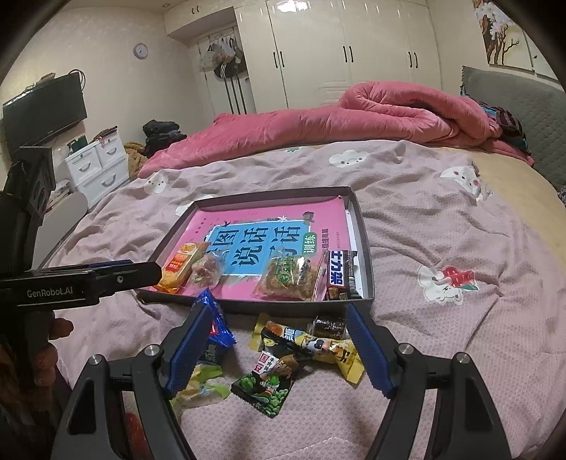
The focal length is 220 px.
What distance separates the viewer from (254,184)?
1.510 feet

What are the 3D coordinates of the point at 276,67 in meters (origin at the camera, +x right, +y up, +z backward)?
(-0.042, 2.082, -1.875)

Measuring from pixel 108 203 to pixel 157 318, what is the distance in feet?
1.66

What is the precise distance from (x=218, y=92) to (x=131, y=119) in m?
1.62

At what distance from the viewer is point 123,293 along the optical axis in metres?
0.27

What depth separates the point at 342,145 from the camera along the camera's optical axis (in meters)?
0.50

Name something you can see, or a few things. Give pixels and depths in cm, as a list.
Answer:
- green-and-black sachet (267, 384): 15.2 cm
- yellow-ended wrapped snack bar (311, 345): 16.6 cm

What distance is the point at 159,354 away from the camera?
6.9cm

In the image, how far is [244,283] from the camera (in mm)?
262

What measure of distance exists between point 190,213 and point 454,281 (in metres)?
0.45

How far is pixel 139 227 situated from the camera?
414 millimetres

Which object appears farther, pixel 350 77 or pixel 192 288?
pixel 350 77

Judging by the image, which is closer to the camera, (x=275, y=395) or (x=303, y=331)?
(x=275, y=395)

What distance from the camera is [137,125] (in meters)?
1.66

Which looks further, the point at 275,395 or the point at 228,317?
the point at 228,317

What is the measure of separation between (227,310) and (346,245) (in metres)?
0.17

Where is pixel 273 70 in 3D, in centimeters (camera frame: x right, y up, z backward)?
(-8.4, 206.0, -190.6)

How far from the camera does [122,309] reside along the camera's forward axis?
244 millimetres
